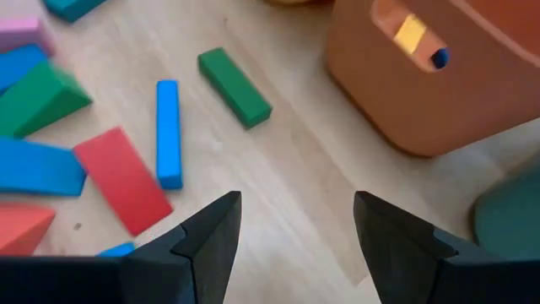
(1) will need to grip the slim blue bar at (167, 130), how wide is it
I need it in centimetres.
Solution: Measured across, the slim blue bar at (167, 130) comes to 1.5 centimetres.
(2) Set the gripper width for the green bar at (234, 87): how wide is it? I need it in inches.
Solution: The green bar at (234, 87) is approximately 1.0 inches in width.
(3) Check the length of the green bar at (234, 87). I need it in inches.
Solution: Along its longest axis, the green bar at (234, 87) measures 3.0 inches.
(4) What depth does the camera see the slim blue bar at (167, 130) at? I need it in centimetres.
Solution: Measured from the camera, the slim blue bar at (167, 130) is 18.1 centimetres away.
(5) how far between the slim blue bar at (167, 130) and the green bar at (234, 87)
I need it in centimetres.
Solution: In the real scene, the slim blue bar at (167, 130) and the green bar at (234, 87) are separated by 6.6 centimetres, point to point.
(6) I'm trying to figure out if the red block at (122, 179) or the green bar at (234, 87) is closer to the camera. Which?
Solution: Looking at the red block at (122, 179) and the green bar at (234, 87), what sits nearer the lens is the red block.
